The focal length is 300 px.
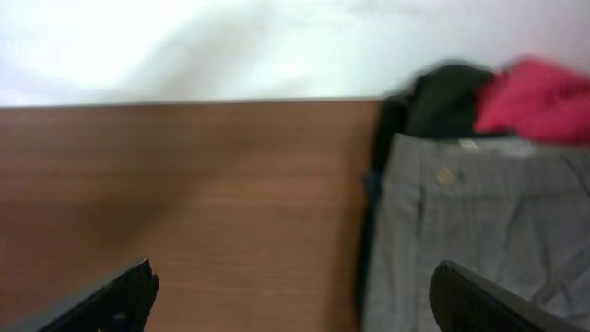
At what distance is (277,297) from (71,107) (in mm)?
427

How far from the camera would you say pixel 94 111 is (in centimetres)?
45.3

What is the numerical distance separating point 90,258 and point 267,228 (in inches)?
8.47

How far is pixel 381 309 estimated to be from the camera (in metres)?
0.236

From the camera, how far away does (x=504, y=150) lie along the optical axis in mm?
285

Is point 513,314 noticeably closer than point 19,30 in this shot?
Yes

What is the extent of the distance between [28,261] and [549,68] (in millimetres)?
646

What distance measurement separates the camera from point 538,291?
0.708ft

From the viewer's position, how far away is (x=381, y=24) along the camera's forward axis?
0.973ft

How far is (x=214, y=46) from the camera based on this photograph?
334mm

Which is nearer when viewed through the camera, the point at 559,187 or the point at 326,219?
the point at 559,187

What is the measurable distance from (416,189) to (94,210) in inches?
15.05

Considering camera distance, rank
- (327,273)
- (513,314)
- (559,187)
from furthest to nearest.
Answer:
(327,273) > (559,187) > (513,314)

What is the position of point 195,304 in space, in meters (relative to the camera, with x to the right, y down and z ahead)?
(-0.103, 0.149, 0.317)

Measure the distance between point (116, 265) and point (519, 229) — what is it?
0.406 metres

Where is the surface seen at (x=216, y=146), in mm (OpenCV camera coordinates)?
(-102, -25, 402)

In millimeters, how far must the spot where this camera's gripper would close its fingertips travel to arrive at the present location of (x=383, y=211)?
189

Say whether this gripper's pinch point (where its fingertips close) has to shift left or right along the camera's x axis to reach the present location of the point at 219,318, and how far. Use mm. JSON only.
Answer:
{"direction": "left", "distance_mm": 75}

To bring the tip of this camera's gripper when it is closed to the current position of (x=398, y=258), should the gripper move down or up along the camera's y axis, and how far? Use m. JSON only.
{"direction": "down", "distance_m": 0.042}

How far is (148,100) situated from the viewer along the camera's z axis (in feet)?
1.427

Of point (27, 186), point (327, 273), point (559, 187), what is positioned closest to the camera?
point (559, 187)

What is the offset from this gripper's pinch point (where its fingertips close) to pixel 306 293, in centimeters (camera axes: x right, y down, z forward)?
(1.5, 9.9, 21.6)

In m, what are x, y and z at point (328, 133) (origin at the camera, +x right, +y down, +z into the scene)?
(0.047, -0.041, 0.391)

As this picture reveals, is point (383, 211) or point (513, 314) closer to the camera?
point (513, 314)

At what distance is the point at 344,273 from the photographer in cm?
31.5

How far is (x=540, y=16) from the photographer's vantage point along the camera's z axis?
0.916 ft

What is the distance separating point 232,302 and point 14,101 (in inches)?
18.16
